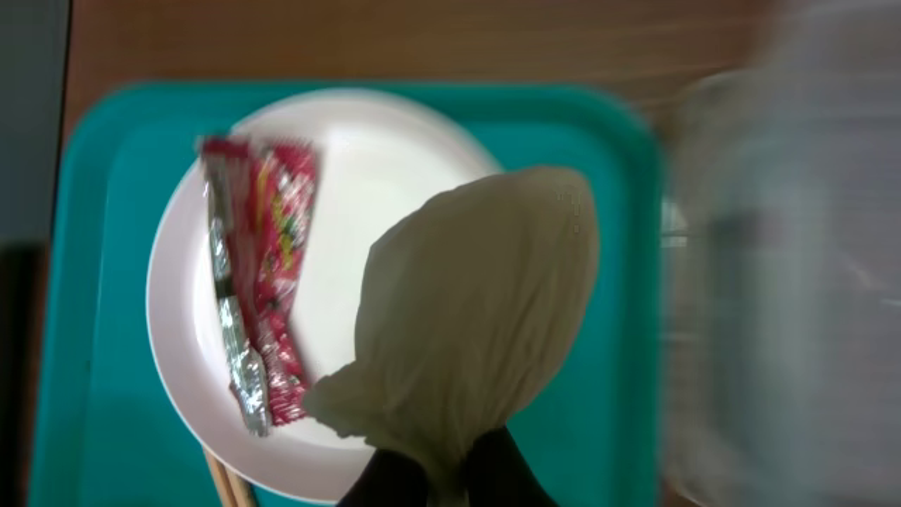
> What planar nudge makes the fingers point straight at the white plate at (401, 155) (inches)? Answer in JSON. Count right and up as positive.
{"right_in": -0.9, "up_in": 0.9}
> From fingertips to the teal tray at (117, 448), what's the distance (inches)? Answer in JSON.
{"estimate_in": 9.6}
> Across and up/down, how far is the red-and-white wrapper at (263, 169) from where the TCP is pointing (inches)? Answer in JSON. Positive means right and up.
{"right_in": -3.4, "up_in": 0.7}
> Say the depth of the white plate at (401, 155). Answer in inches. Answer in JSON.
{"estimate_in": 8.5}
